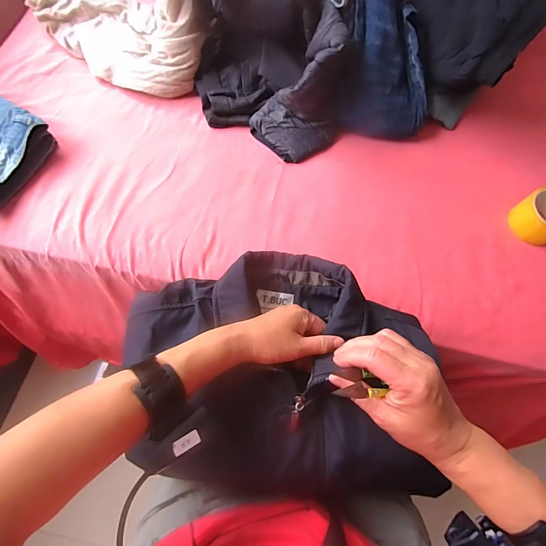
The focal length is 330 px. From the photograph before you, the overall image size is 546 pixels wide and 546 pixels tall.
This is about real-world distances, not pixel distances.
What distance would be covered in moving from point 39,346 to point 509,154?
1.142 meters

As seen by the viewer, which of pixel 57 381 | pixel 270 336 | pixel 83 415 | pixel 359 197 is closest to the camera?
pixel 83 415

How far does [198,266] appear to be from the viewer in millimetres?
563

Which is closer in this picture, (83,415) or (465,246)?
(83,415)

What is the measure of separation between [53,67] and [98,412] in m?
0.800

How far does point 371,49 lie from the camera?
606mm

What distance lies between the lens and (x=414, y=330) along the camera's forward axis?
0.426m

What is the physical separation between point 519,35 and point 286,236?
51.5 cm

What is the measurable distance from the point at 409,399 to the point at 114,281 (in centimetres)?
51.4

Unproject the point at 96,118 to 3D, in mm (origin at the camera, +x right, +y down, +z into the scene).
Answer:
(-362, -316, 679)

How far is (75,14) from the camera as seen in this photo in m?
0.713

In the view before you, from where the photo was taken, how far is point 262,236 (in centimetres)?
57.6

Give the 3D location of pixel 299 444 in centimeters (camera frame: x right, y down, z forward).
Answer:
(2.8, 18.4, 35.5)

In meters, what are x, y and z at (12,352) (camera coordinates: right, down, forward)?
(-0.729, 0.221, 0.925)

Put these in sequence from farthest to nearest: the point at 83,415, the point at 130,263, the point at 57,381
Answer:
the point at 57,381 → the point at 130,263 → the point at 83,415

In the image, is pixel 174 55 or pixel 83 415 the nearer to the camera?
pixel 83 415

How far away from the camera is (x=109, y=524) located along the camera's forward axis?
2.757 feet

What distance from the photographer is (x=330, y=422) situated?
0.360 m

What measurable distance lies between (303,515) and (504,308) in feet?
1.483

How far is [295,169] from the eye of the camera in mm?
643

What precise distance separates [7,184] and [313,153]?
55.2 cm

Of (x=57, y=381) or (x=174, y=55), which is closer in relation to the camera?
(x=174, y=55)

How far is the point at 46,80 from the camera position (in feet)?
2.319
